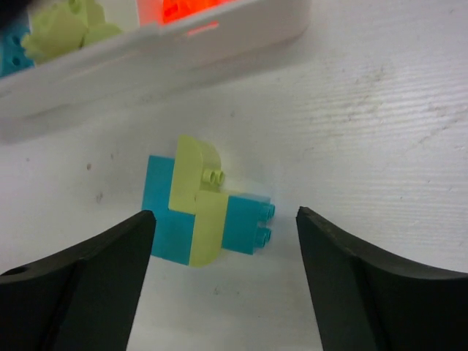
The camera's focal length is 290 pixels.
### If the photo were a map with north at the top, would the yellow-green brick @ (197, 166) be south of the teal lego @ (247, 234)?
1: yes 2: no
2: no

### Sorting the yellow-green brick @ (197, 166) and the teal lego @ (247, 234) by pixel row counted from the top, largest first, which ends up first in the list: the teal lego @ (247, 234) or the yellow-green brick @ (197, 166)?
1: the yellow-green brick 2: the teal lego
2: the teal lego

